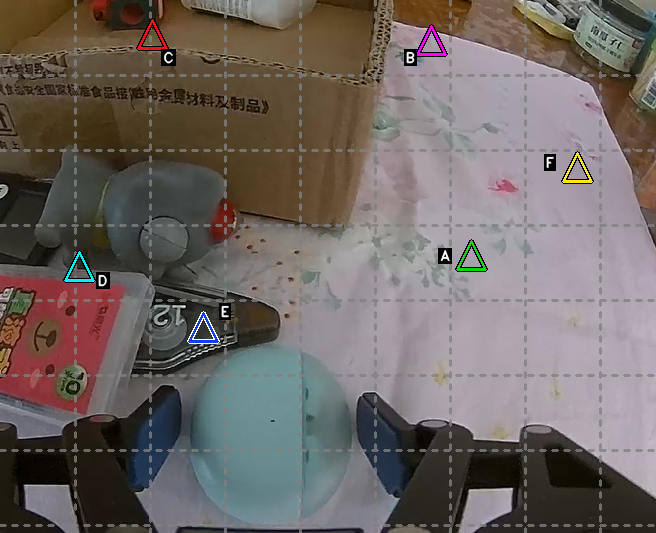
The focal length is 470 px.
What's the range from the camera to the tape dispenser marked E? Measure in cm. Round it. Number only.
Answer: 17
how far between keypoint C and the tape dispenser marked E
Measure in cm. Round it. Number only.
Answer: 22
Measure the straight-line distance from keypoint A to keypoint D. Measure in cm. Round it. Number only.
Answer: 17
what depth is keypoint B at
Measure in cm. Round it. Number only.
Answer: 35
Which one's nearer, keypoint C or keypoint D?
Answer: keypoint D
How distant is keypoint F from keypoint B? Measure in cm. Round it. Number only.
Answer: 16
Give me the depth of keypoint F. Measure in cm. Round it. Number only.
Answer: 28
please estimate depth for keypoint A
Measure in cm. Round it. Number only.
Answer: 22
